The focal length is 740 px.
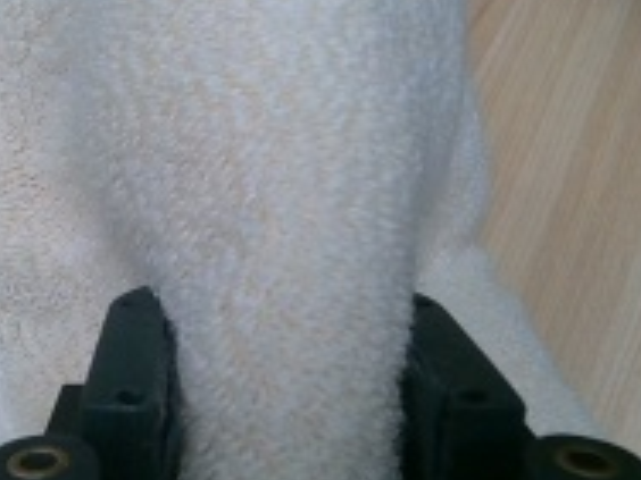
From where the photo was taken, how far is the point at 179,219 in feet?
0.300

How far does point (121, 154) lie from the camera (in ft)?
0.318

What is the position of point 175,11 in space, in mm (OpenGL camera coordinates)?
(-19, 30, -98)

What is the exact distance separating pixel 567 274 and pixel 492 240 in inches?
0.85

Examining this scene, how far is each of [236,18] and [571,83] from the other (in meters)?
0.159

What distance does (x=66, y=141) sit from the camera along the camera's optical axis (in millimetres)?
114

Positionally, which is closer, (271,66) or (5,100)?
(271,66)

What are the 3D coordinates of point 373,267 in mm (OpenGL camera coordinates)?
(6, -3, -87)

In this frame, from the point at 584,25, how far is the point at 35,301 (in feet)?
0.618

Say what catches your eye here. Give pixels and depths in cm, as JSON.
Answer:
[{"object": "towel", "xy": [189, 151], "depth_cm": 9.3}]

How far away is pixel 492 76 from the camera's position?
0.230 m

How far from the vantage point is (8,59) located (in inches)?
4.70

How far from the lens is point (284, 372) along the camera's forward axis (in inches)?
3.23

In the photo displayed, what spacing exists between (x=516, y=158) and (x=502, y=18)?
4.5cm

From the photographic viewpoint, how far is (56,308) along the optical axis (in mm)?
114

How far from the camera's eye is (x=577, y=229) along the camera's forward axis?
0.217 meters

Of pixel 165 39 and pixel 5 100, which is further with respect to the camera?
pixel 5 100

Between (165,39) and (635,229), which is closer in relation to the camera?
(165,39)
